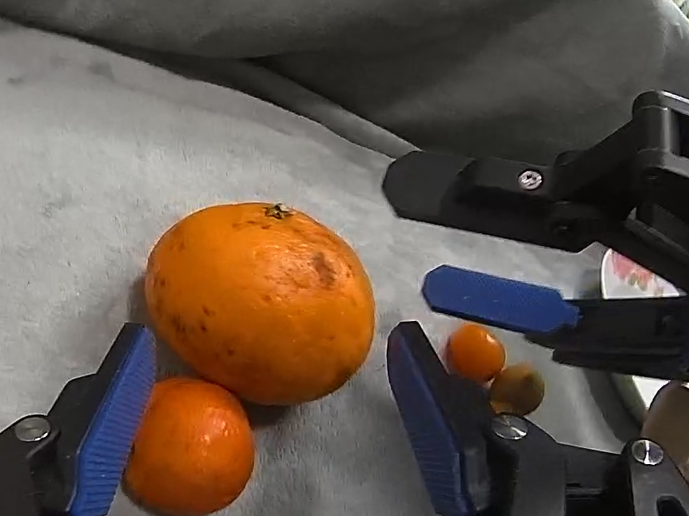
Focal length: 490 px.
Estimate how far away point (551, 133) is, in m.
0.30
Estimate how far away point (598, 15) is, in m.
0.24
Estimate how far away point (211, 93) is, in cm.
25.9
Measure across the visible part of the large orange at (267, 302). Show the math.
True span ≈ 6.8 cm
Edge pixels: (159, 241), (364, 358)
Apparent span = √((364 - 159)² + (358 - 241)²) = 236 px
